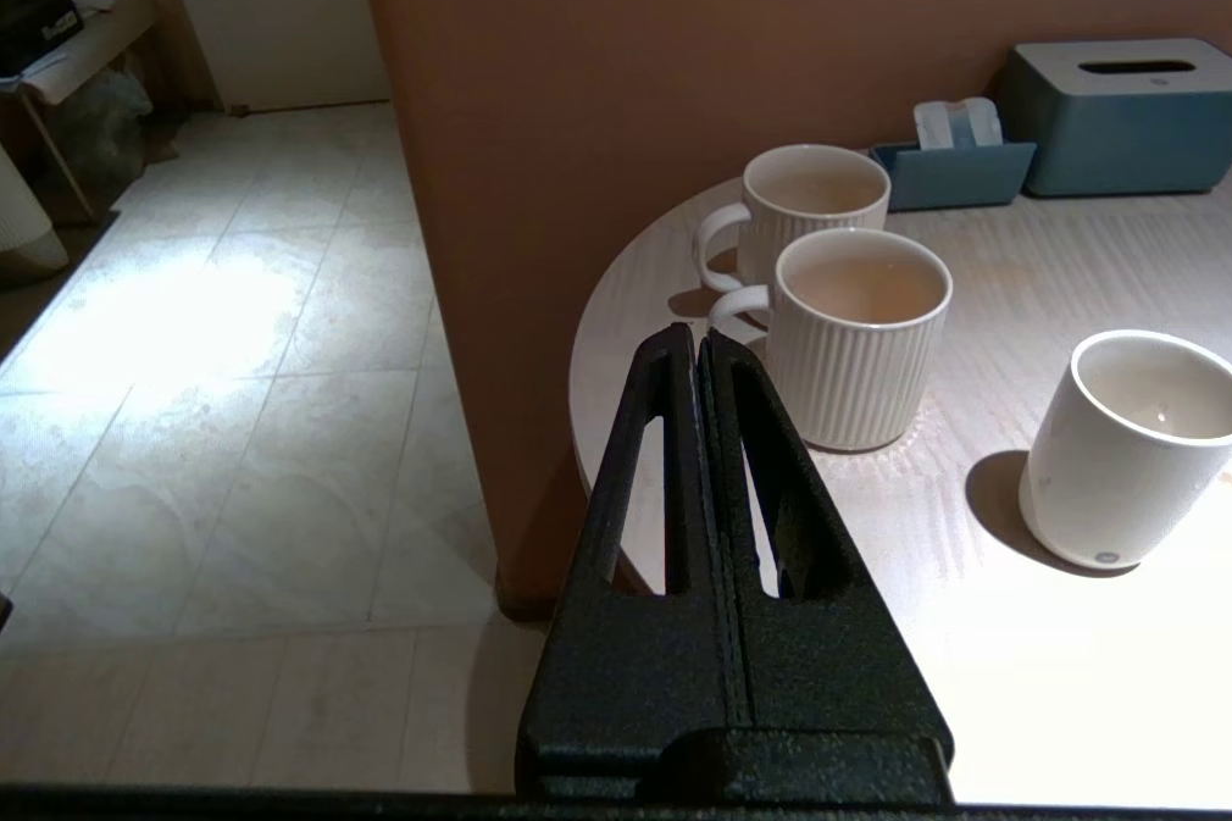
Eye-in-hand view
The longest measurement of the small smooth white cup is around 0.120 meters.
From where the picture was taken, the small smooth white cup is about 0.329 meters away.
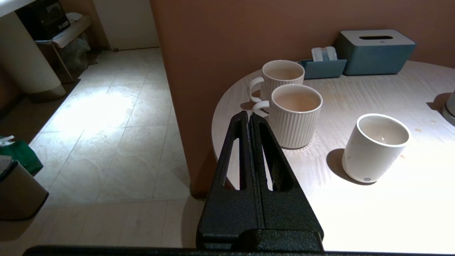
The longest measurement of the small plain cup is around 0.121 meters.
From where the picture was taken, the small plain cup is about 0.332 meters away.
